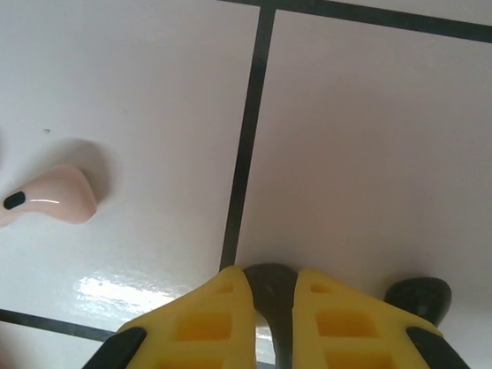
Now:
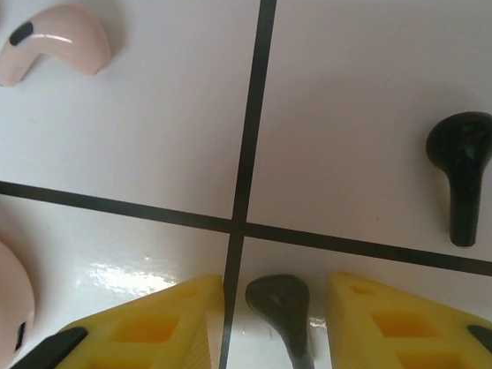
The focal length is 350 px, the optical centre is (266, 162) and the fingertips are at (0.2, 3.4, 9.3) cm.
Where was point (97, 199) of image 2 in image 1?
[79, 327]
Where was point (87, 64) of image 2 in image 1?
[76, 217]
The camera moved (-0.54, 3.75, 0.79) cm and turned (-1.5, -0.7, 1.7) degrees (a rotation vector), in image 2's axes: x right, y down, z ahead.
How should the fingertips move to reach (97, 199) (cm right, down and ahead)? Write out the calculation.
In image 1: (79, 327)
Lens distortion: small
With the camera's turn undone = (79, 327) rotated by (1.5, 0.7, -1.7) degrees = (91, 320)
Shift in y = 320 - 199 = 121 px
Pixels from centre = 320 - 162 = 158 px
Depth = (focal length × move down - pixels from centre × move ahead) / shift = (350 × 3.75 - 158 × 0.79) / 121 = (1312.5 - 124.82) / 121 = 1187.68 / 121 = 9.8 cm
Right of the camera = (x - centre x) × depth / focal length = (97 - 266) × 9.8 / 350 = -4.7 cm
Down from the camera = (y - centre y) × depth / focal length = (199 - 162) × 9.8 / 350 = 1.0 cm
From the fingertips = (right, down, depth) - fingertips = (-4.7, 1.0, 9.8) - (0.2, 3.4, 9.3) = (-4.9, -2.4, 0.5) cm
Would the fingertips close on that exact spot? no
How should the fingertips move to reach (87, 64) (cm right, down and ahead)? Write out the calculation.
In image 1: (76, 217)
Lens distortion: small
With the camera's turn undone = (76, 217) rotated by (1.5, 0.7, -1.7) degrees = (84, 213)
Shift in y = 213 - 64 = 149 px
Pixels from centre = 213 - 162 = 51 px
Depth = (focal length × move down - pixels from centre × move ahead) / shift = (350 × 3.75 - 51 × 0.79) / 149 = (1312.5 - 40.29) / 149 = 1272.21 / 149 = 8.5 cm
Right of the camera = (x - centre x) × depth / focal length = (87 - 266) × 8.5 / 350 = -4.3 cm
Down from the camera = (y - centre y) × depth / focal length = (64 - 162) × 8.5 / 350 = -2.4 cm
From the fingertips = (right, down, depth) - fingertips = (-4.3, -2.4, 8.5) - (0.2, 3.4, 9.3) = (-4.5, -5.8, -0.8) cm
Would the fingertips close on that exact spot? no
